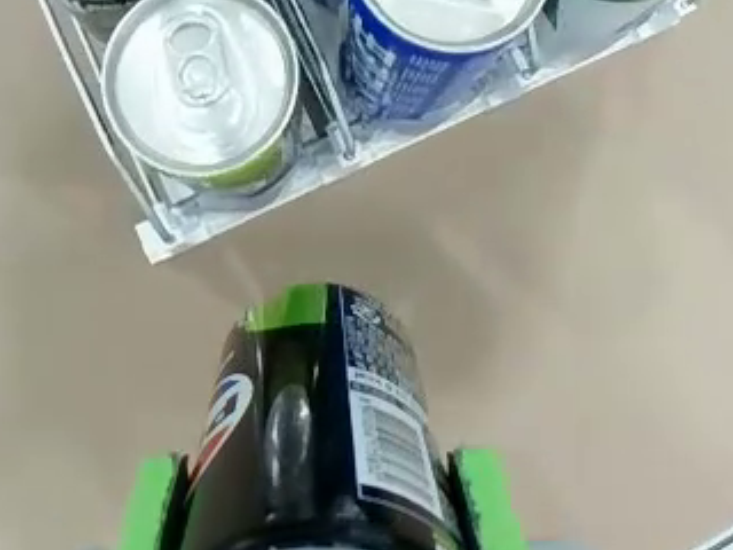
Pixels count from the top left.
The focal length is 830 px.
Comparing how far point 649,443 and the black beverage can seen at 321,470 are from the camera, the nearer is the black beverage can seen at 321,470.
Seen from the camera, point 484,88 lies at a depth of three hundred twenty-nine millimetres.
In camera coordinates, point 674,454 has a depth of three hundred fifty millimetres.
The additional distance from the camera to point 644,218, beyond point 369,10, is one hundred fifty-two millimetres.
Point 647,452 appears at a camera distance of three hundred forty-nine millimetres.
